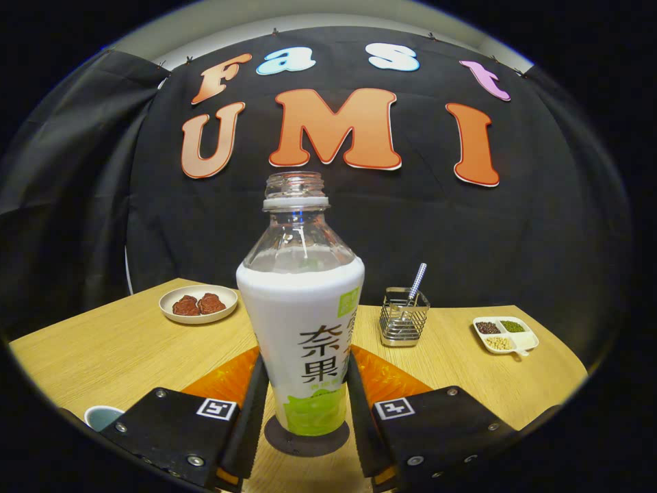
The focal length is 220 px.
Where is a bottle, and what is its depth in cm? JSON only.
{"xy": [300, 269], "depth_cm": 8.3}
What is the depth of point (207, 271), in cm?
70.6
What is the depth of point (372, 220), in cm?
51.1
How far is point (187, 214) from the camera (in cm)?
68.1
